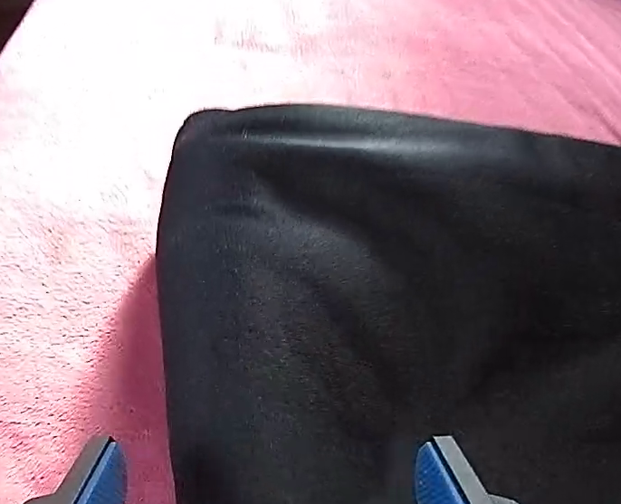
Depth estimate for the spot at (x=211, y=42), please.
16.0 inches.
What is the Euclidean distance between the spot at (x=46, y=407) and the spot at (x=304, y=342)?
4.6 inches.
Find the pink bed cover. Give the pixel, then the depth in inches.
(x=300, y=23), 17.6 inches
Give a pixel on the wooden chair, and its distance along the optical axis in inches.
Not visible.
